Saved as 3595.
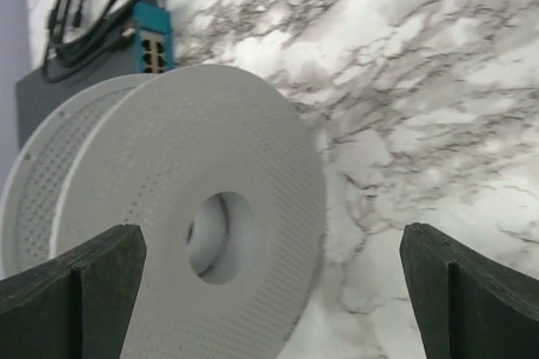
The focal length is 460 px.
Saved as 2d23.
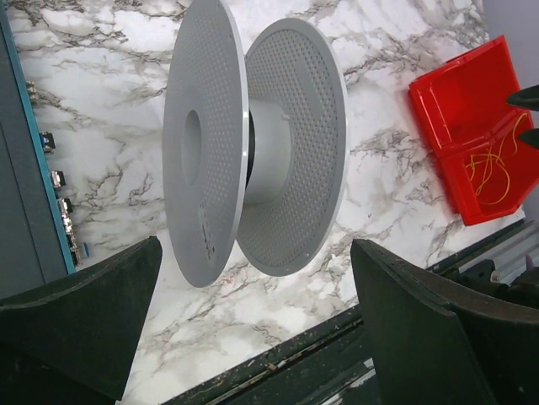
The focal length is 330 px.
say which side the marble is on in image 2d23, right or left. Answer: left
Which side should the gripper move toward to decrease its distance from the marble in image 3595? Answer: right
